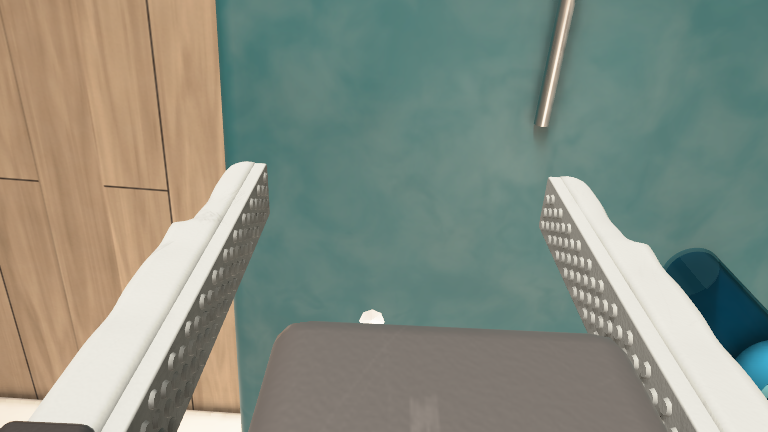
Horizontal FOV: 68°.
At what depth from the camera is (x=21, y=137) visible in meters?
1.189

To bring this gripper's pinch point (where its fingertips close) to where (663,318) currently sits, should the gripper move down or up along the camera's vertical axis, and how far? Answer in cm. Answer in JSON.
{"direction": "down", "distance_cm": 2.5}

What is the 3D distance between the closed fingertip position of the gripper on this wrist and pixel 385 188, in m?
0.244

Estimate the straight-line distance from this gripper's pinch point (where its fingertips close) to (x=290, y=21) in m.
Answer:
0.233

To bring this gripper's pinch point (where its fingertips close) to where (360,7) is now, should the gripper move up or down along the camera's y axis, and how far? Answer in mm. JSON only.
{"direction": "up", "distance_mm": 124}

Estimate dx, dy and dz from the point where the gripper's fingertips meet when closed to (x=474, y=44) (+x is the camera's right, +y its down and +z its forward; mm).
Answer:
(51, -104, 195)

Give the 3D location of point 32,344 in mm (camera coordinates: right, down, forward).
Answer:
(-899, 329, 1452)

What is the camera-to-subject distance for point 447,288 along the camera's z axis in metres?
0.452

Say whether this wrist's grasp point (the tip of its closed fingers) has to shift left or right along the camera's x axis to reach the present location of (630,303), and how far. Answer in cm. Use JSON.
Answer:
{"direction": "right", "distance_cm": 4.1}

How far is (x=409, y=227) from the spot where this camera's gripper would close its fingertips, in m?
0.259

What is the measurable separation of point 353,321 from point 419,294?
0.060 meters

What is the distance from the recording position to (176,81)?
3.698ft

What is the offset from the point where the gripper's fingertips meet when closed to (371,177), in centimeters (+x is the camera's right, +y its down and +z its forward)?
(-1.5, -2.2, 23.9)

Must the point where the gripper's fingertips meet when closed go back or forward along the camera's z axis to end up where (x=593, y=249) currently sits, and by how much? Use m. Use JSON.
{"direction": "back", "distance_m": 0.040}

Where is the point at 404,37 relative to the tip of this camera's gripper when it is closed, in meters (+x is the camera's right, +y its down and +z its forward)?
(0.007, -0.108, 0.194)

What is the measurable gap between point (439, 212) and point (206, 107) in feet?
2.826

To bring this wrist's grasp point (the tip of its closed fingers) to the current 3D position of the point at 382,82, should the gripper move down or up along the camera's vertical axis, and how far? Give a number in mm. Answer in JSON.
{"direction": "up", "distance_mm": 82}

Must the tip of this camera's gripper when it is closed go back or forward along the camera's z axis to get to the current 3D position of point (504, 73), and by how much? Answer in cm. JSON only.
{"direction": "forward", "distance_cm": 20.3}

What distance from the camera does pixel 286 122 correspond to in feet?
1.279

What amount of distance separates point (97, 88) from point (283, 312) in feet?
2.941
